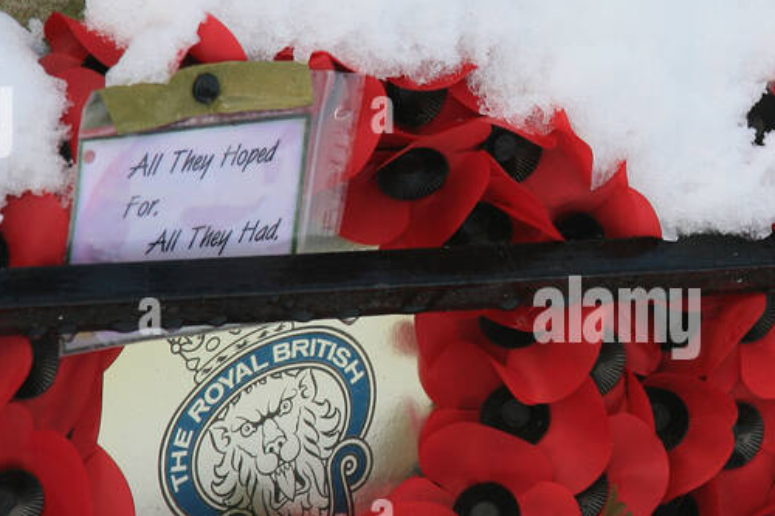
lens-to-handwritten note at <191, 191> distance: 100.9 cm
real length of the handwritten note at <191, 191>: 8.7 cm
